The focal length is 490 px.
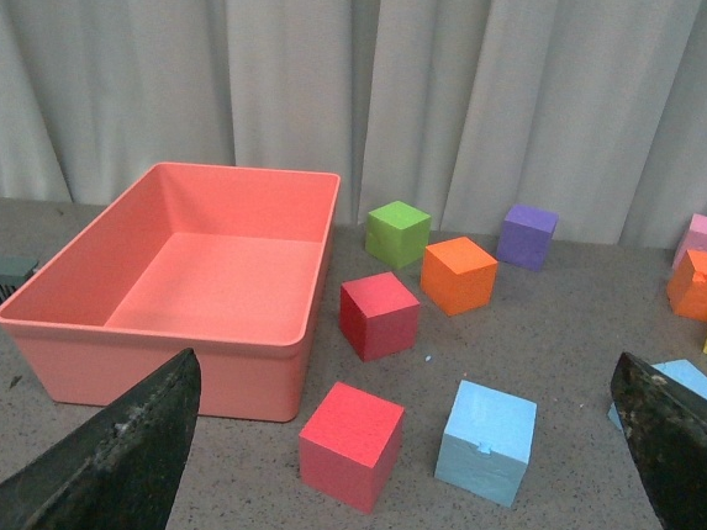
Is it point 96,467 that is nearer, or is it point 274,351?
point 96,467

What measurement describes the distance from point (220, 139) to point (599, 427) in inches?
23.59

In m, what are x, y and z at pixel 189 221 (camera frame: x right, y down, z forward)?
(-0.228, -0.061, 0.687)

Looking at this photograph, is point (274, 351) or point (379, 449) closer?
point (379, 449)

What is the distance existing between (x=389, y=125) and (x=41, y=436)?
1.726 feet

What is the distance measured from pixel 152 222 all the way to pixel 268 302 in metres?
0.193

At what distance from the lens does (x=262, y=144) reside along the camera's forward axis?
0.702 metres

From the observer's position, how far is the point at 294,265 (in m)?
0.638

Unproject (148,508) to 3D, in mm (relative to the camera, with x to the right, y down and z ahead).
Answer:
(-33, 40, 79)

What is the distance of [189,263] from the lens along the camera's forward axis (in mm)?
631

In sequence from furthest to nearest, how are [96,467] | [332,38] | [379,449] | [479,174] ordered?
1. [479,174]
2. [332,38]
3. [379,449]
4. [96,467]

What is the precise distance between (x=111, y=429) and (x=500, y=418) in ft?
1.120

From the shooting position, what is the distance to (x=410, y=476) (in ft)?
1.268

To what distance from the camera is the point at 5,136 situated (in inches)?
27.98

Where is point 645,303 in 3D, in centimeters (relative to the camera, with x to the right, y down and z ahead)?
(36.4, 4.8, 60.5)

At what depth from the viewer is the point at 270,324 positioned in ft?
1.764

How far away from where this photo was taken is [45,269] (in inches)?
16.71

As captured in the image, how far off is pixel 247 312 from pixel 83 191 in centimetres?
41.1

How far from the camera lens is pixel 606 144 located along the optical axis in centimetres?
65.7

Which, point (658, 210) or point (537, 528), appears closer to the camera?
point (537, 528)

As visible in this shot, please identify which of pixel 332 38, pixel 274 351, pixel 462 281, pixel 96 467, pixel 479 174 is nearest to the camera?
pixel 96 467

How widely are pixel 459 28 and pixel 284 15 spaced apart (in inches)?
8.63

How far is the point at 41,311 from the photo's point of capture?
418 mm
